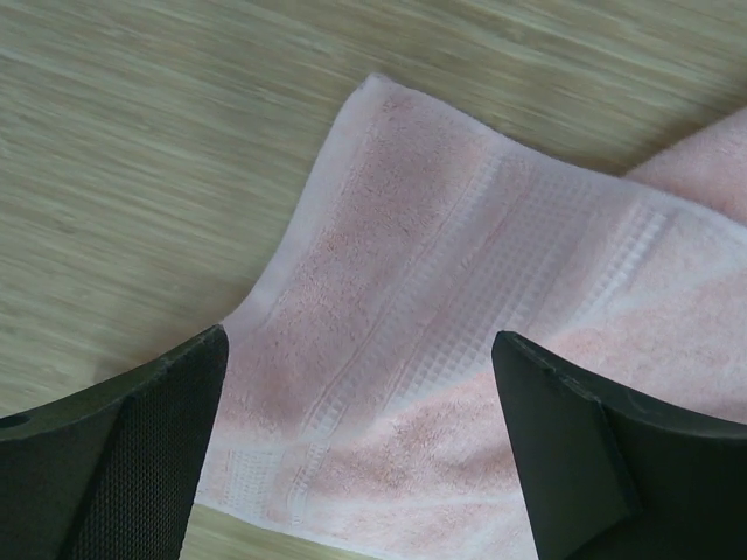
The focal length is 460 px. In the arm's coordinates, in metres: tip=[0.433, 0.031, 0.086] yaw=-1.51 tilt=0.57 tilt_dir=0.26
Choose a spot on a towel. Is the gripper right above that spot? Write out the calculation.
Towel: at (437, 236)
Going straight down, the gripper lands at: (383, 276)
Gap right in the picture ≈ 0.024 m
Gap up in the picture ≈ 0.021 m
Picture right, in the arm's axes = (cos(yaw), sin(yaw)) = (cos(-1.51), sin(-1.51)) = (0.061, -0.998)
Picture up, in the arm's axes = (-sin(yaw), cos(yaw)) = (0.998, 0.061)
Move = gap right × picture right + gap up × picture up = 0.024 × (0.061, -0.998) + 0.021 × (0.998, 0.061) = (0.022, -0.023) m
Goal = tip + move = (0.433, 0.031) + (0.022, -0.023) = (0.455, 0.008) m
Distance to move = √(0.022² + (-0.023)²) = 0.032 m
Lined up (within 0.02 m)? 0.032 ≥ 0.02, so no
